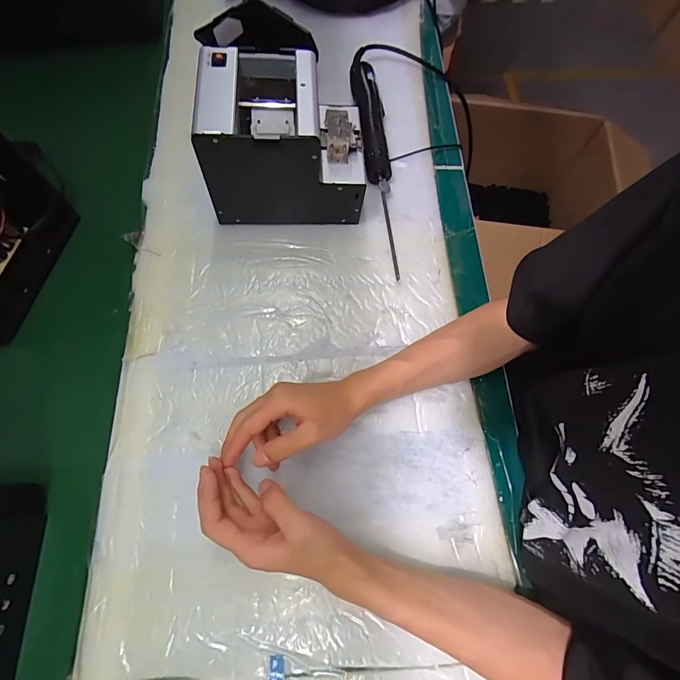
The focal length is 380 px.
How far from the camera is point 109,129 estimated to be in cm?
73.4

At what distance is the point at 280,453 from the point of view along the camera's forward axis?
0.339m

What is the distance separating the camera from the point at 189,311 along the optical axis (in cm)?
44.5

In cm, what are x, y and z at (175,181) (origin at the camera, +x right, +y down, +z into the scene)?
(-21.7, -20.9, 49.9)

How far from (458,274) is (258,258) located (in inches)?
10.12

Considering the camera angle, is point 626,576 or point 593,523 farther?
point 593,523

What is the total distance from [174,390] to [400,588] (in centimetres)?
29.0

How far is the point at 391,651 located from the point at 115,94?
36.26 inches

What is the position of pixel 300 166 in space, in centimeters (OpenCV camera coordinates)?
(-4.2, -18.5, 40.4)

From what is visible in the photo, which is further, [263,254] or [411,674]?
[263,254]

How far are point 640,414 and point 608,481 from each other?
66mm

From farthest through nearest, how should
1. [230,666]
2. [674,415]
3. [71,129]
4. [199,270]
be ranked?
1. [71,129]
2. [199,270]
3. [230,666]
4. [674,415]

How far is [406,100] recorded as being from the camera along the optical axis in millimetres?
578

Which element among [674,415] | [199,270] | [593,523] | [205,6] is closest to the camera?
[674,415]

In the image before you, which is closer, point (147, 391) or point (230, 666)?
point (230, 666)

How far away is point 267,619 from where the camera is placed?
0.353 metres

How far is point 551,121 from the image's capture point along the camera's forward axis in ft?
3.509

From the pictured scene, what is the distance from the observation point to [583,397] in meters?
0.310

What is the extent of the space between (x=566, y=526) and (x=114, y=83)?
92.0 centimetres

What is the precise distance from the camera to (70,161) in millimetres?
752

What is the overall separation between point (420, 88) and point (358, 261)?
1.086 feet

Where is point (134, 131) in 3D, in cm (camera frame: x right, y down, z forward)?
(-40.9, -41.6, 75.2)

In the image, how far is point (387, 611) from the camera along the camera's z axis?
318 mm
